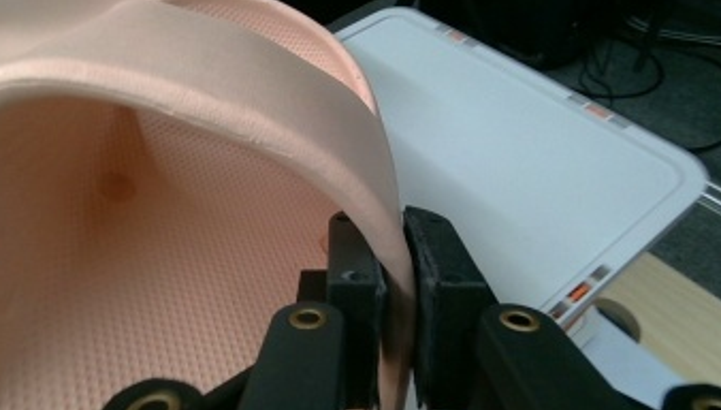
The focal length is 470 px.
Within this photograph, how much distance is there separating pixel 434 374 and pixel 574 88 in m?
1.645

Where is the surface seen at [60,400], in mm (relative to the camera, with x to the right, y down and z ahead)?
(-75, 49, 111)

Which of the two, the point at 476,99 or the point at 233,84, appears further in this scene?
the point at 476,99

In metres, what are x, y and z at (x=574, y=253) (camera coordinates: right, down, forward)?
(0.095, 0.021, 0.211)

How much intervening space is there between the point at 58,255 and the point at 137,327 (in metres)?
0.031

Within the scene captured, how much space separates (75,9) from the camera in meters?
0.213

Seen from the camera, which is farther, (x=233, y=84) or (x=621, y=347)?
(x=621, y=347)

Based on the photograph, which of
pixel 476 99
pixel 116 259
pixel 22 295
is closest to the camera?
pixel 22 295

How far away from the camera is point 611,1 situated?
5.032 ft

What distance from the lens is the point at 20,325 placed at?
4.45 inches

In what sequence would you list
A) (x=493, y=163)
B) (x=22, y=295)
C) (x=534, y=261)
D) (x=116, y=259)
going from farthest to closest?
(x=493, y=163), (x=534, y=261), (x=116, y=259), (x=22, y=295)

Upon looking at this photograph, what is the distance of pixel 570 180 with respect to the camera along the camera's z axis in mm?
237

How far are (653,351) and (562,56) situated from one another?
138.7 cm

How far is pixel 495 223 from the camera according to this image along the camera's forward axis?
22.6cm

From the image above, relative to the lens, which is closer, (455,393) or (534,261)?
(455,393)

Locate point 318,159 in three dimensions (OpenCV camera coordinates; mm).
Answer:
(-7, -7, 75)

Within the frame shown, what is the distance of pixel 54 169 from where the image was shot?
0.116 m

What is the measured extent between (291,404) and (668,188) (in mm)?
236

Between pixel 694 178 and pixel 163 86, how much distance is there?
0.250 metres

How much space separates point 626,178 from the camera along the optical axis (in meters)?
0.234

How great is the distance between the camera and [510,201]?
23.3cm

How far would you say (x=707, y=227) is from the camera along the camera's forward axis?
1.169 metres

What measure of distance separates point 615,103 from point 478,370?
63.84 inches
